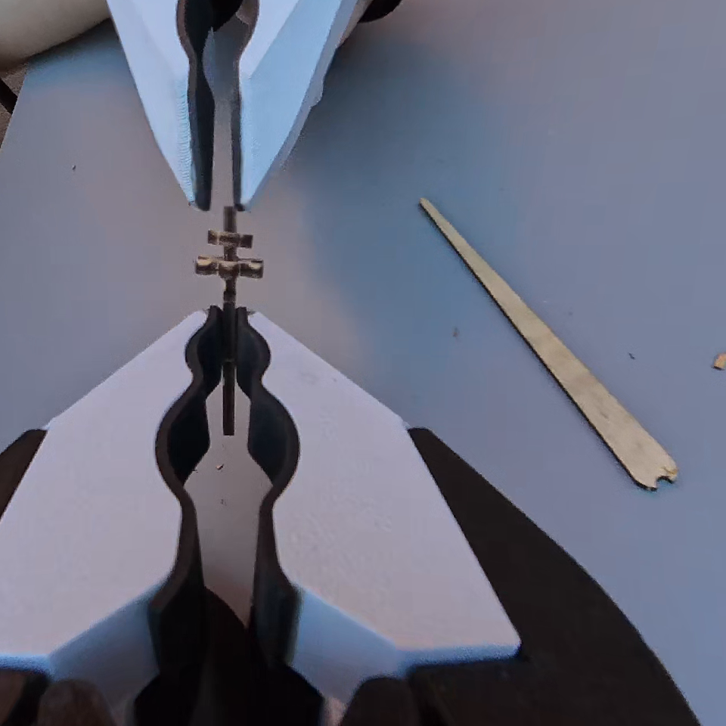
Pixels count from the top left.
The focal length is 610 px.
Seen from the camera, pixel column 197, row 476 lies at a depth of 0.18 metres.
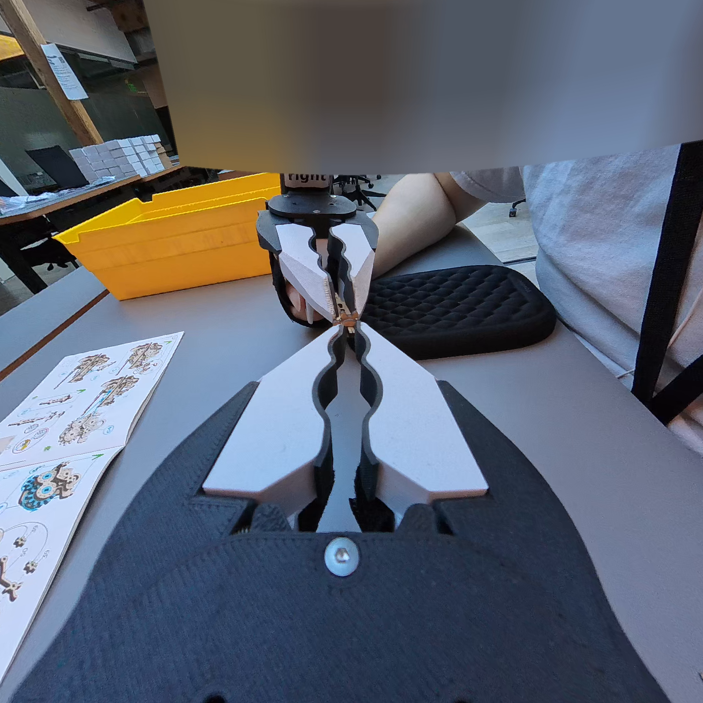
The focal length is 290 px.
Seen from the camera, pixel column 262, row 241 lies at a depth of 0.21 metres.
